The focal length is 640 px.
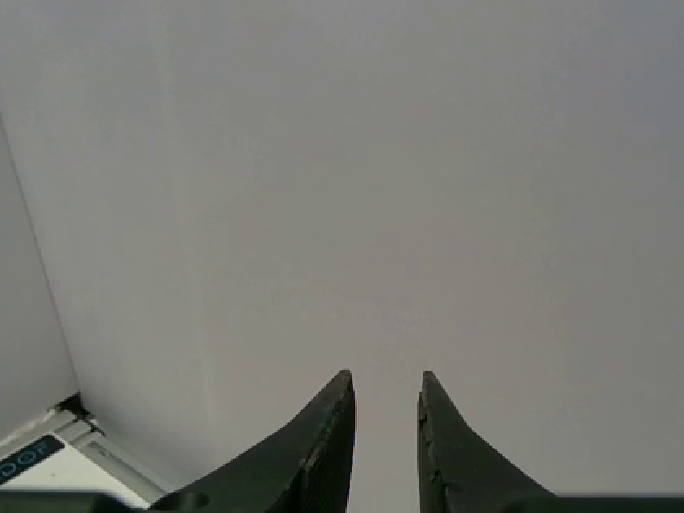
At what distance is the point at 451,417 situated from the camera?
0.111 meters

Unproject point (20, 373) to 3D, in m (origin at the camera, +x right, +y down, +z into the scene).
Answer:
(-0.339, 0.126, 0.701)

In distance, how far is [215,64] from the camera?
409 mm

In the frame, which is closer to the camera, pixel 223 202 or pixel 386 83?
pixel 386 83

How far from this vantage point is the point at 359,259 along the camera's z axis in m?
0.388

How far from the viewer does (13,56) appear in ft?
1.841

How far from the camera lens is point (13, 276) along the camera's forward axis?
670 mm

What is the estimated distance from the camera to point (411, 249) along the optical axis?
358 millimetres

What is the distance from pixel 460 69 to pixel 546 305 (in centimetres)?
12.2

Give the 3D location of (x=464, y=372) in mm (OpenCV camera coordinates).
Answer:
(72, 68, 365)

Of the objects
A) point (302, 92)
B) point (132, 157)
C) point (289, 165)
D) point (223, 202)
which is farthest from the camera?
point (132, 157)

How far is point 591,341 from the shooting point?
0.303 metres

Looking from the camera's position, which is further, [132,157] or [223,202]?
[132,157]

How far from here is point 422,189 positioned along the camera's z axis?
0.339m

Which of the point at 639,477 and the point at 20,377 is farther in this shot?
the point at 20,377

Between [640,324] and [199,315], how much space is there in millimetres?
352

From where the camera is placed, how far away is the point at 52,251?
2.157 ft

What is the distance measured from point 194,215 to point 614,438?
324mm

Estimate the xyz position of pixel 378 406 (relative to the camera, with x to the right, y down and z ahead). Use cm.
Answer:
(2.5, 10.1, 42.5)

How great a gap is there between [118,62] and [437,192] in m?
0.265

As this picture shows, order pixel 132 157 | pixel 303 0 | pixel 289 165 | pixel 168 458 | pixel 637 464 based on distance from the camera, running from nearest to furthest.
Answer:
pixel 637 464 → pixel 303 0 → pixel 289 165 → pixel 132 157 → pixel 168 458

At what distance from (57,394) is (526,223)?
0.626m

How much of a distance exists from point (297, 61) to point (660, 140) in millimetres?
199
